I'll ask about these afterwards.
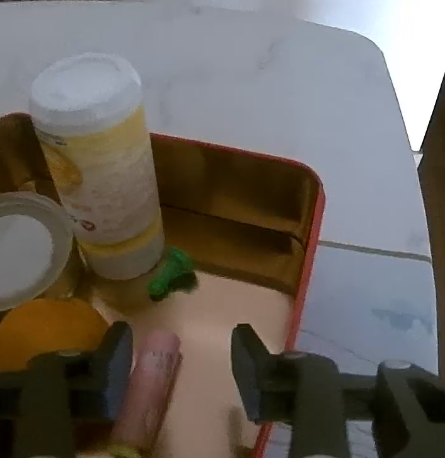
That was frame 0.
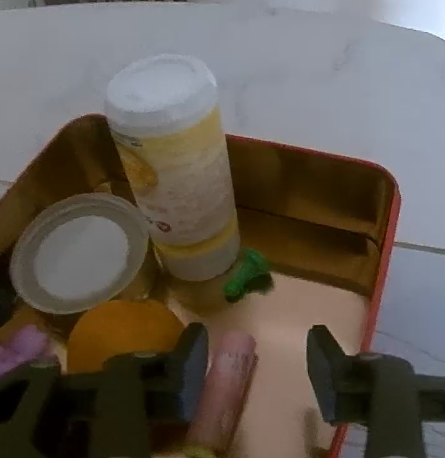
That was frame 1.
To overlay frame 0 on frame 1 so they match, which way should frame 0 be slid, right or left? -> Right.
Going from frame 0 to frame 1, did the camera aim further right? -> No.
